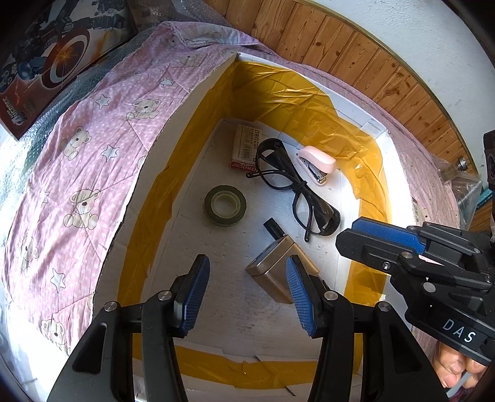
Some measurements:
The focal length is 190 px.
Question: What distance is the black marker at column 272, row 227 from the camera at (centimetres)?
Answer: I'd estimate 21.0 centimetres.

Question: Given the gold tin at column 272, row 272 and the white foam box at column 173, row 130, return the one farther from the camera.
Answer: The gold tin is further.

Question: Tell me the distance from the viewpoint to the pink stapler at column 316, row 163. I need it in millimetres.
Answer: Looks like 240 millimetres.

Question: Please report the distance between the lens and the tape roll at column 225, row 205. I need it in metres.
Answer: Approximately 0.211 metres.

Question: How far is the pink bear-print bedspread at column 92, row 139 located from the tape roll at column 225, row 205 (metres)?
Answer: Around 0.231 metres.

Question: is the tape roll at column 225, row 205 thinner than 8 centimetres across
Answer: yes

